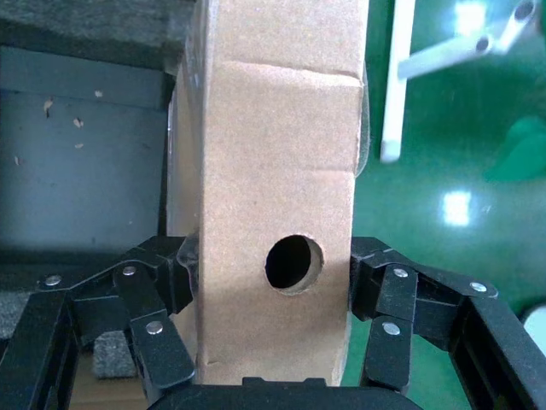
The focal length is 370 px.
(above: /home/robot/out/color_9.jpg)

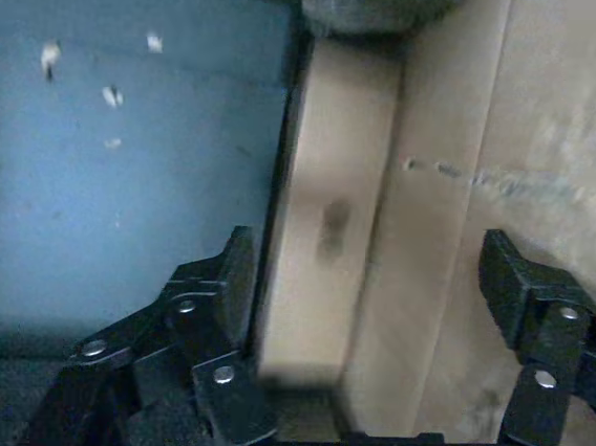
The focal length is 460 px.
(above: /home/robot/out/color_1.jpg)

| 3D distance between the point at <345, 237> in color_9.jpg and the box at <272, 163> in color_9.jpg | 0.036 m. |
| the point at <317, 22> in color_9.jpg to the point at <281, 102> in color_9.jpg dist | 0.028 m. |
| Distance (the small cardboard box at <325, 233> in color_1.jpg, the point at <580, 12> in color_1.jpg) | 0.162 m. |
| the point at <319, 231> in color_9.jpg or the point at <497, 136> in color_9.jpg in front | The point at <319, 231> in color_9.jpg. |
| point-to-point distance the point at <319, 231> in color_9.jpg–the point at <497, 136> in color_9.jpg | 0.535 m. |
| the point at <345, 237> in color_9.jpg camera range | 0.127 m. |
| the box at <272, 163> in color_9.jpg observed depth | 0.117 m. |
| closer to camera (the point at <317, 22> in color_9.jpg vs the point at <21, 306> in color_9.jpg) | The point at <317, 22> in color_9.jpg. |
